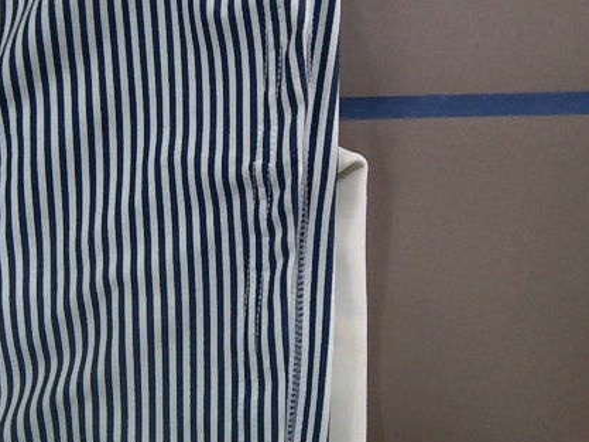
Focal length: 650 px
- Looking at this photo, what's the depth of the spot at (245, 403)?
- about 29 centimetres
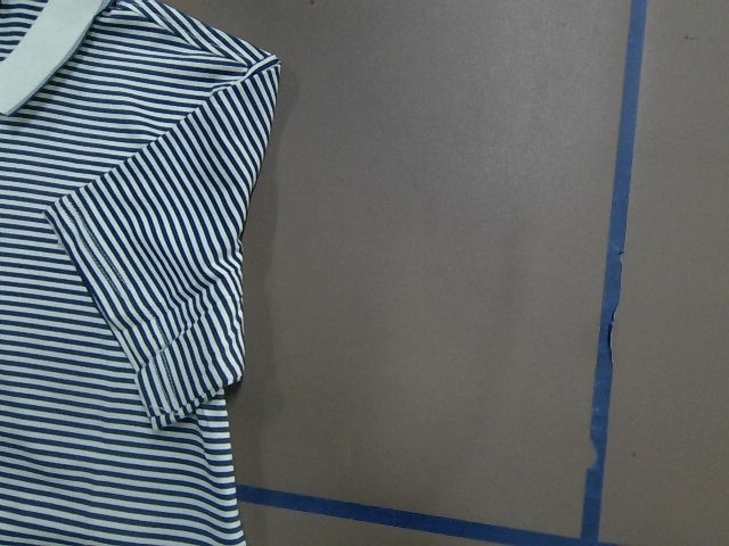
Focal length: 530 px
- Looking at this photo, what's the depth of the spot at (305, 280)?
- about 33 centimetres
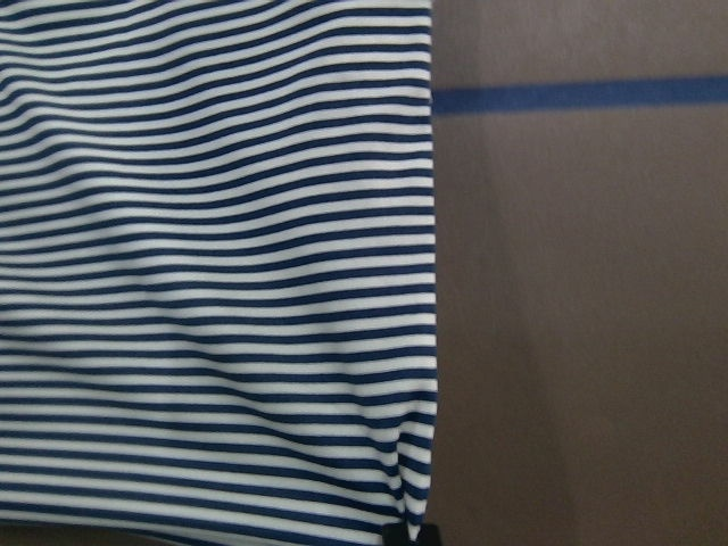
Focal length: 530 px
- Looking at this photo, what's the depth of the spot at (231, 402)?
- about 18 centimetres
